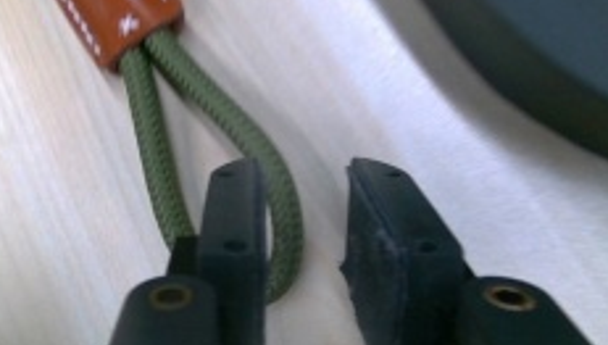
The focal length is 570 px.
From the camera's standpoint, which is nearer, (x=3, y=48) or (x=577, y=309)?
(x=577, y=309)

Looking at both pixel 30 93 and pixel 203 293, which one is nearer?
pixel 203 293

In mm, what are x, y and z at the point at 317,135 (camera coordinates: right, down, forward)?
(3, -8, 133)

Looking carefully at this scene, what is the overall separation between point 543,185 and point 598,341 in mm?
33

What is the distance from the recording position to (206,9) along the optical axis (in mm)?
140

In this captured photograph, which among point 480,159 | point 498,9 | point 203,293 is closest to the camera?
point 203,293

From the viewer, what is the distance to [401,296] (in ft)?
0.249

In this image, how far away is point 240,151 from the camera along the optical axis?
0.429 feet

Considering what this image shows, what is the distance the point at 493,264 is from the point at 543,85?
0.039 m

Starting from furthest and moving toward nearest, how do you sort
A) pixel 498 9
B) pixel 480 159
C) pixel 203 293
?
pixel 480 159 > pixel 498 9 > pixel 203 293

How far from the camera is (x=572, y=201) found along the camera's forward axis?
0.124 metres

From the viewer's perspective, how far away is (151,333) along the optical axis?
6.3 centimetres

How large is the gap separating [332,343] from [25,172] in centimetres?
8.6

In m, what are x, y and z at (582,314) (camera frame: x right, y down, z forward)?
(0.056, 0.029, 0.121)

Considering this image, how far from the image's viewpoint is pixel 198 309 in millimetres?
67

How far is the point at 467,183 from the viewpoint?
127 mm

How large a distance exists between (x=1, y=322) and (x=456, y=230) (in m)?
0.109

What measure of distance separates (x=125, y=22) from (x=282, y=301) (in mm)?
74

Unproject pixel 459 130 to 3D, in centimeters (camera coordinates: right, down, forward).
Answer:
(3.4, -0.9, 12.9)

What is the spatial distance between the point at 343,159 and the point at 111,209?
0.057 metres

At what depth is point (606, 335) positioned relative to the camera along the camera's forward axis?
120 mm

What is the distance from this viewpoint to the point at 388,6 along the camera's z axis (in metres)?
0.135
